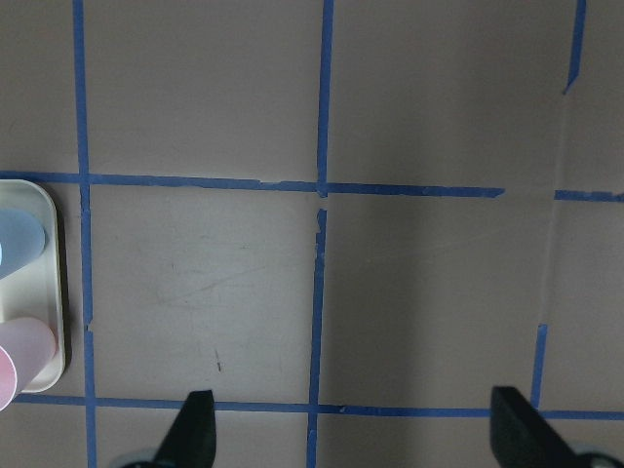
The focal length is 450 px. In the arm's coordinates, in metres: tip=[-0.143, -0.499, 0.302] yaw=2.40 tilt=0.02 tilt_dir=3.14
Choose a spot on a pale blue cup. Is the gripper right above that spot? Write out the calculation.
Pale blue cup: pixel (22, 234)
Where the gripper would land: (324, 261)
Gap right in the image ≈ -0.281 m
Gap up in the image ≈ 0.040 m
Image right, in the arm's axes = (cos(yaw), sin(yaw)) = (cos(2.40), sin(2.40)) = (-0.737, 0.675)
Image up, in the arm's axes = (-sin(yaw), cos(yaw)) = (-0.675, -0.737)
Move = gap right × image right + gap up × image up = -0.281 × (-0.737, 0.675) + 0.040 × (-0.675, -0.737) = (0.180, -0.219) m
Target = tip + move = (-0.143, -0.499) + (0.180, -0.219) = (0.037, -0.718) m
Length of the move = √(0.180² + (-0.219)²) = 0.283 m
Lined up (within 0.02 m)? 0.283 ≥ 0.02, so no
